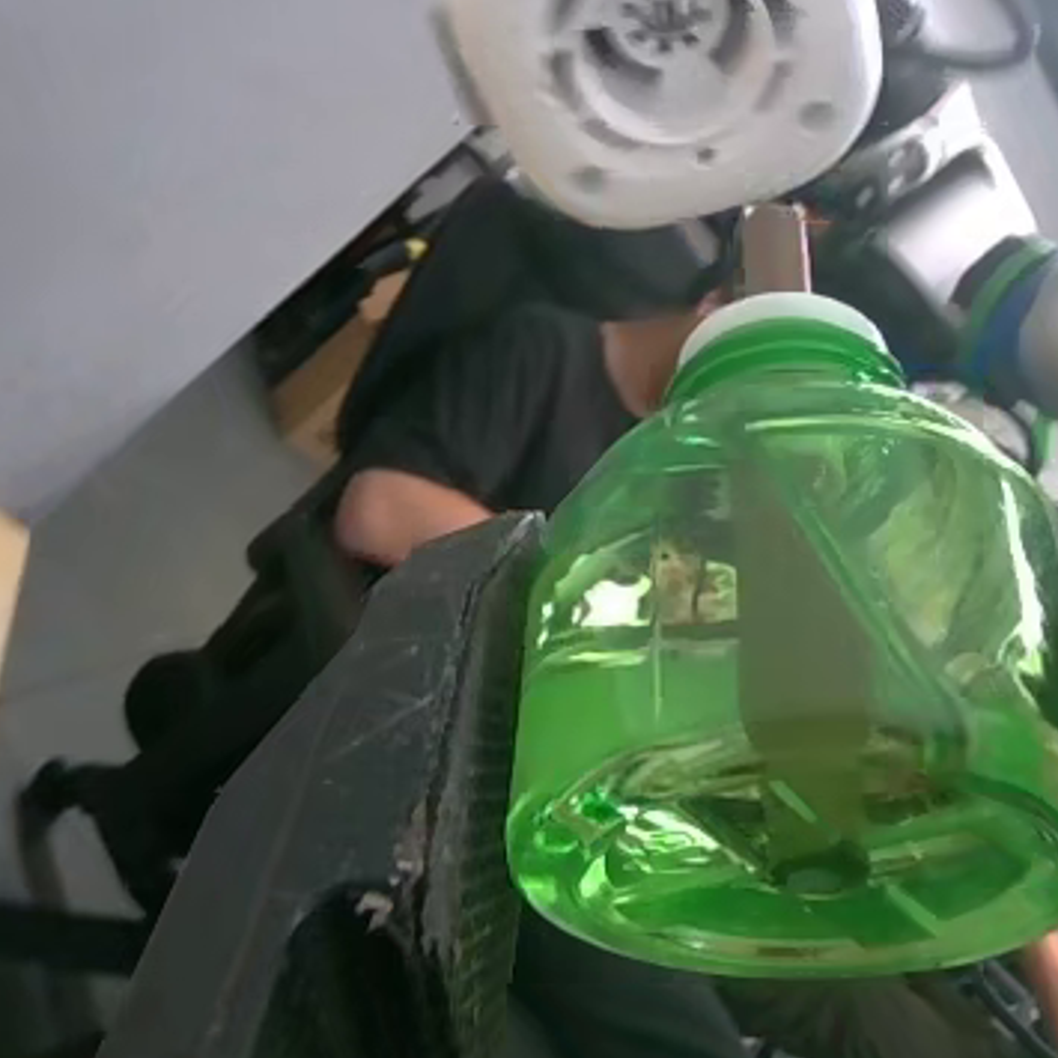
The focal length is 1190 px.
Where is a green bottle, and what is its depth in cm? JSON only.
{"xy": [812, 740], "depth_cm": 7.3}
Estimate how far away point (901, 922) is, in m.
0.085
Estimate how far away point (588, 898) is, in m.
0.086
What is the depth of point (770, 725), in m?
0.072
